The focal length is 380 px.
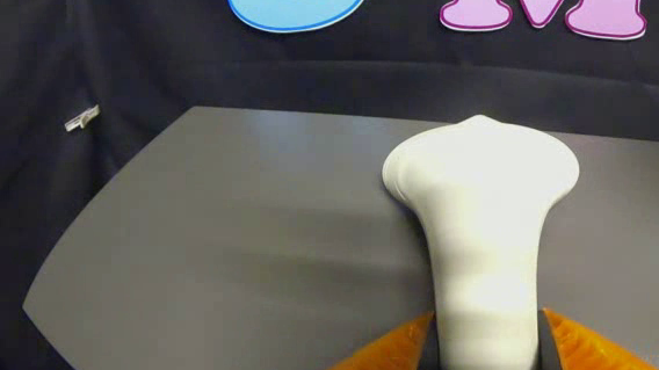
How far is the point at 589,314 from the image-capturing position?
13.4 cm

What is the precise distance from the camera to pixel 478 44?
0.55 m

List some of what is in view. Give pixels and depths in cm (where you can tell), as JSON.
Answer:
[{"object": "grey tabletop", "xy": [227, 260], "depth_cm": 22.4}, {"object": "black cloth wall", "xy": [123, 28]}, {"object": "white garment steamer", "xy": [483, 237]}]

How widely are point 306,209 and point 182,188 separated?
0.12 m

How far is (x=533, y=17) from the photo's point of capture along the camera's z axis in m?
0.48

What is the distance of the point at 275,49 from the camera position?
67.8 cm

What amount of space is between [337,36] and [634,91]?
54.4 centimetres

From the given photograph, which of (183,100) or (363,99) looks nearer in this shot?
(363,99)

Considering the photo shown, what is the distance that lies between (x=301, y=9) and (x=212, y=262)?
1.807ft

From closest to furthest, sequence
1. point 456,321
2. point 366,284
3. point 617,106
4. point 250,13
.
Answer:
point 456,321, point 366,284, point 617,106, point 250,13

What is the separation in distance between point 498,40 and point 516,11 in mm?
65

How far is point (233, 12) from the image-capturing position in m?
0.65

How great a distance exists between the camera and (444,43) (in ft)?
1.86

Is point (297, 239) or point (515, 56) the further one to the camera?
point (515, 56)

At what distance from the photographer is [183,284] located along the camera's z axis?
21.5cm

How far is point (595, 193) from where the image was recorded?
18.8cm

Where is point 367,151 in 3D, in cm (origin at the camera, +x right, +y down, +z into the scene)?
(2.7, -2.8, 27.4)

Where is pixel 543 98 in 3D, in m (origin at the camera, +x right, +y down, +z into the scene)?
(0.361, -0.175, 0.562)
